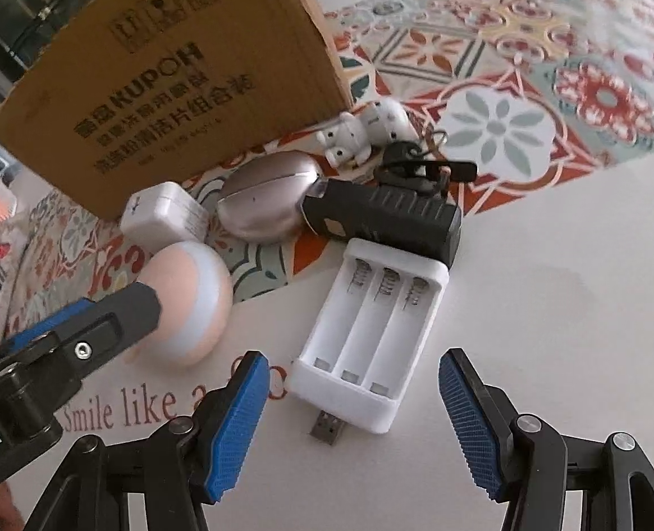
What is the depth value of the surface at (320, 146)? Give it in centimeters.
21.0 centimeters

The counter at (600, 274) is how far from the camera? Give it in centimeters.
12.2 centimeters

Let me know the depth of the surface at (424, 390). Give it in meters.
0.134 meters

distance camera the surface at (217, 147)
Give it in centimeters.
21.9 centimeters

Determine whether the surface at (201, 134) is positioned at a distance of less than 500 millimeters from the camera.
yes

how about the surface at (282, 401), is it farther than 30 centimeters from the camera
no

